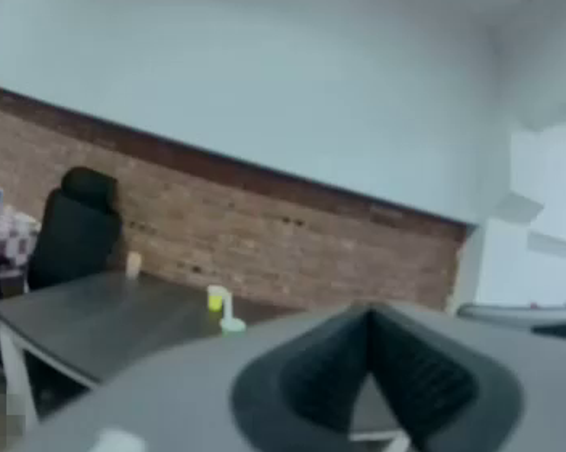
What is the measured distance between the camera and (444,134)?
3.645 feet

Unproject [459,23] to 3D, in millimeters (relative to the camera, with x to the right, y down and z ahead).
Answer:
(1219, -1527, 1088)

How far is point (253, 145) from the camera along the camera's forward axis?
1099mm

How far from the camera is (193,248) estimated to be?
1.238m

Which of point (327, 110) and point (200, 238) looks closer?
point (327, 110)

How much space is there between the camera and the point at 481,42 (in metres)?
1.095

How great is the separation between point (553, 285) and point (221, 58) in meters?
2.977

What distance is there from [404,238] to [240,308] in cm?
91.4

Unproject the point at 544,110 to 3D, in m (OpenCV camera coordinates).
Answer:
(1.404, -0.610, 0.721)

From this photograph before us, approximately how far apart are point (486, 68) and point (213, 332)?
2263 millimetres

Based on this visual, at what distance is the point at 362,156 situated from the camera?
3.633 ft

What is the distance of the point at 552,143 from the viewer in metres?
1.078

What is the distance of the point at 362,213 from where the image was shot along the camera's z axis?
4.083 ft

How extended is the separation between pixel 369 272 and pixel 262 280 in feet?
1.798

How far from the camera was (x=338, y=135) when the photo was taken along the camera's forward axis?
1104mm

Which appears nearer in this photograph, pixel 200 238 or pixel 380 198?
pixel 380 198

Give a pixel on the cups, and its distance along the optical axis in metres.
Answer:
[230, 322], 0.802 metres
